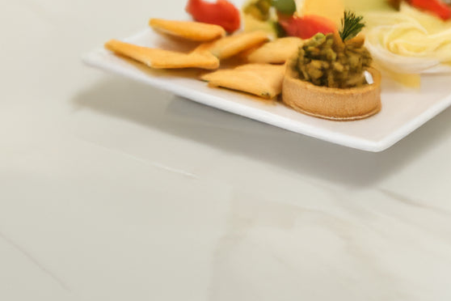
Need to know how long the cracker at (162, 57) is before moving on. about 47mm
Not the length, the width: how wide is the tartlet with green topping at (333, 75)? about 43mm
Camera distance of the white rectangular plate? about 637mm
